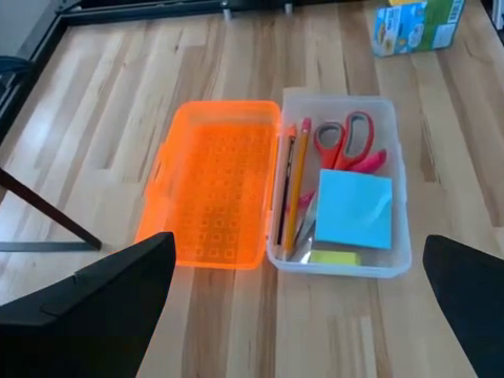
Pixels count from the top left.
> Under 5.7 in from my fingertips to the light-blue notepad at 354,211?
No
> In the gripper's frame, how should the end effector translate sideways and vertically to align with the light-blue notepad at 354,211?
Right 2.7 in, down 3.3 in
